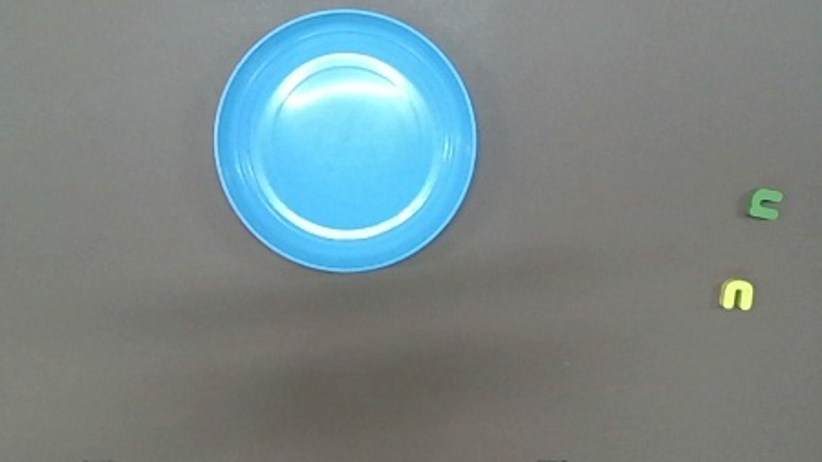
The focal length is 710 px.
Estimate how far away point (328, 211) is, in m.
0.556
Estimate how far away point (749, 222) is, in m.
0.570
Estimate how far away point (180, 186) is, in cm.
56.0
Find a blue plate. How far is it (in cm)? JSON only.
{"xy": [345, 132], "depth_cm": 55.0}
